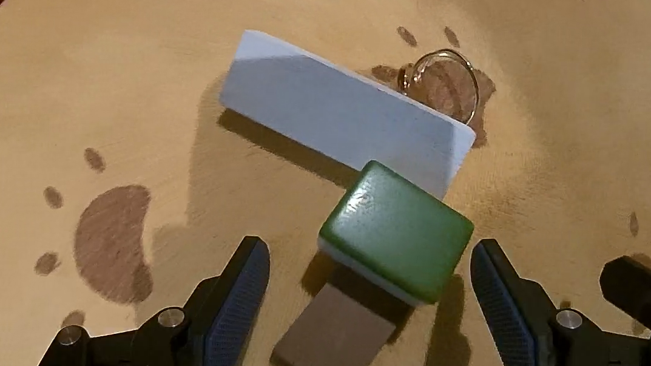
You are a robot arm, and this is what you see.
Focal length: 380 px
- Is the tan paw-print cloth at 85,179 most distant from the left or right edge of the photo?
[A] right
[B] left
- [A]
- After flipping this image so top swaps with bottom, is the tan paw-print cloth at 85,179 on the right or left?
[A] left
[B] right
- [A]
